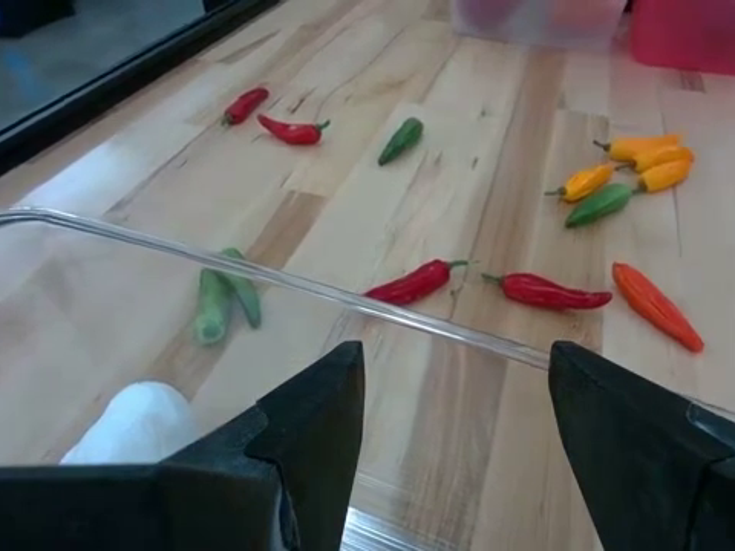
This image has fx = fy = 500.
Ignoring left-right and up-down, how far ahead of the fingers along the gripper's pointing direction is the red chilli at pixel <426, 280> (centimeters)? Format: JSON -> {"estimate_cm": 15.0}
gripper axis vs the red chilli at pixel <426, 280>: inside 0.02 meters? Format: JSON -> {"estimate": false}
